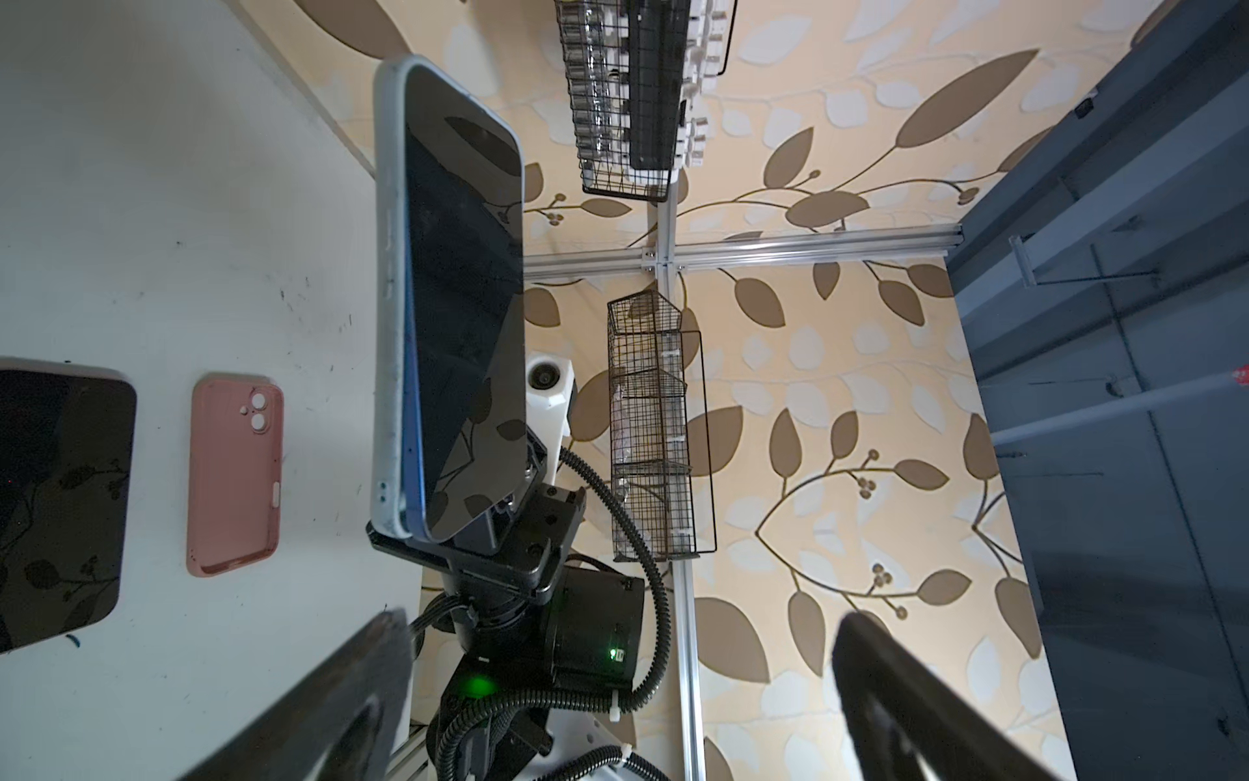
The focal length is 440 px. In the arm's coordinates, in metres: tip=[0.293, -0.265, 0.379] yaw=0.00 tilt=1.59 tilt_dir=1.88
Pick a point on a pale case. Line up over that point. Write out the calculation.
Pale case: pixel (386, 272)
Going straight down, the gripper lands: left of the picture
Gap right in the picture: about -0.082 m, after correcting for the viewing angle (in raw pixels, the point is right of the landing spot)
Gap up in the picture: about 0.048 m
Picture right, in the arm's axes = (cos(yaw), sin(yaw)) = (cos(0.00), sin(0.00)) = (1.000, 0.000)
Picture up, in the arm's axes = (-sin(yaw), cos(yaw)) = (0.000, 1.000)
Move = gap right * picture right + gap up * picture up = -0.082 * (1.000, 0.000) + 0.048 * (0.000, 1.000) = (-0.082, 0.048) m
Goal = tip + move = (0.293, -0.265) + (-0.082, 0.048) = (0.211, -0.217) m
Distance to move = sqrt((-0.082)^2 + 0.048^2) = 0.095 m
Lined up already (within 0.02 m)? 0.095 >= 0.02, so no
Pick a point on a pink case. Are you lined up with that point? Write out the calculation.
Pink case: pixel (236, 474)
Going straight down, the gripper lands: left of the picture
Gap right in the picture: about 0.036 m
Gap up in the picture: about 0.279 m
Picture right, in the arm's axes = (cos(yaw), sin(yaw)) = (cos(0.00), sin(0.00)) = (1.000, 0.000)
Picture up, in the arm's axes = (-sin(yaw), cos(yaw)) = (0.000, 1.000)
Move = gap right * picture right + gap up * picture up = 0.036 * (1.000, 0.000) + 0.279 * (0.000, 1.000) = (0.036, 0.279) m
Goal = tip + move = (0.293, -0.265) + (0.036, 0.279) = (0.329, 0.014) m
Distance to move = sqrt(0.036^2 + 0.279^2) = 0.281 m
Lined up (within 0.02 m)? 0.281 >= 0.02, so no
